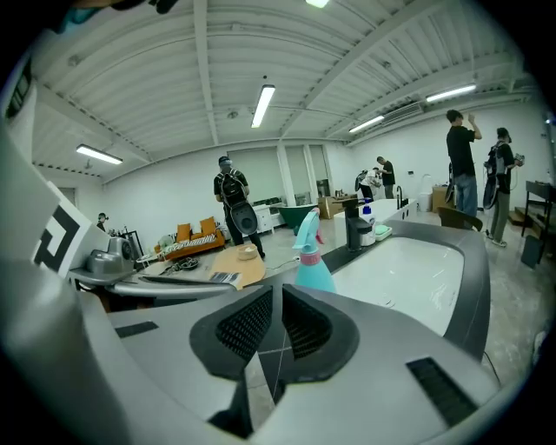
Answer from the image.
Seen from the camera, which is farther off, the spot at (241,163) or the spot at (195,237)?
(1) the spot at (241,163) (2) the spot at (195,237)
=> (1) the spot at (241,163)
Which object lies further away from the lens, the spot at (252,268) or the spot at (164,193)?
(1) the spot at (252,268) (2) the spot at (164,193)
=> (2) the spot at (164,193)
Depth-wise, the spot at (175,199) or the spot at (347,134): which comes first?
(1) the spot at (175,199) (2) the spot at (347,134)
=> (1) the spot at (175,199)
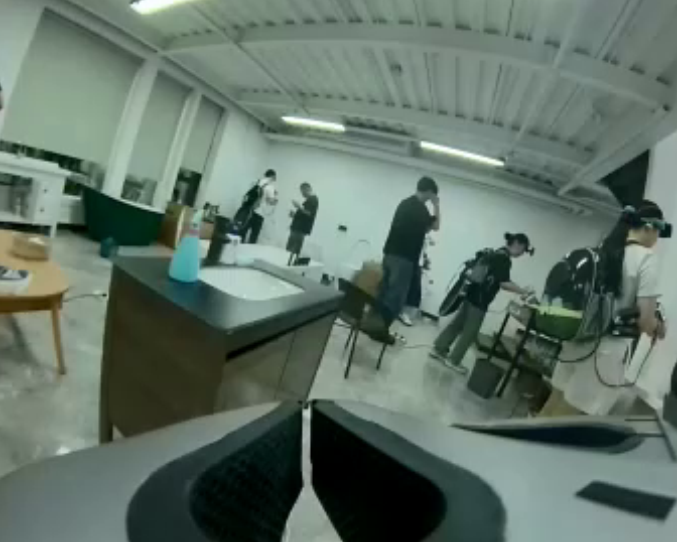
Seen from the camera, which is farther off, the spot at (532,325) or the spot at (442,408)?
(1) the spot at (442,408) (2) the spot at (532,325)
=> (2) the spot at (532,325)
Depth-wise, the spot at (536,369) or the spot at (367,309): which comes first?
(1) the spot at (367,309) (2) the spot at (536,369)
=> (1) the spot at (367,309)
